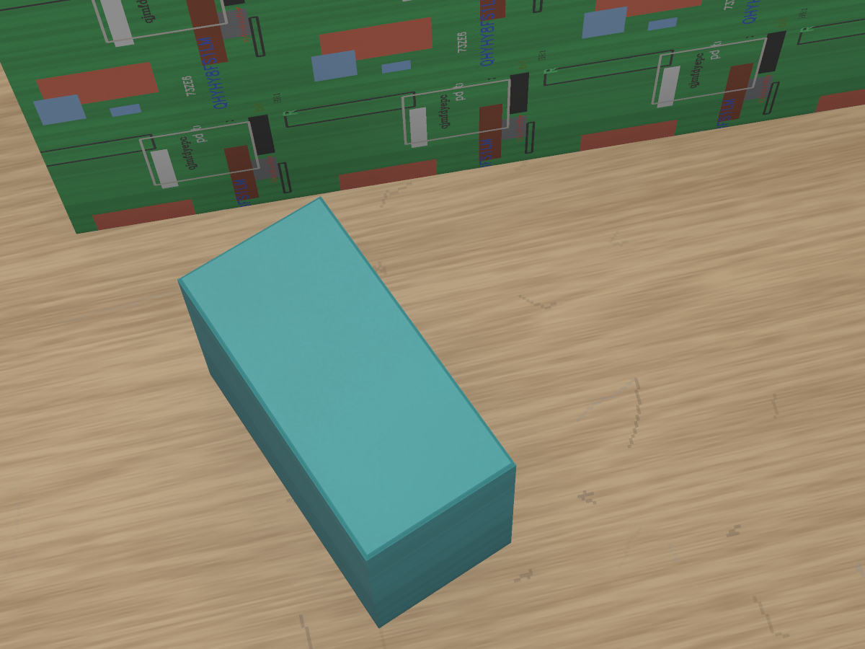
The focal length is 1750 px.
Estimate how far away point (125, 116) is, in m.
0.394
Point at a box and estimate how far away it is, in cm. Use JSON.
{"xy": [352, 409], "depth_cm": 36.0}
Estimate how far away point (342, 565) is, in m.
0.391
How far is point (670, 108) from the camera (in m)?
0.433
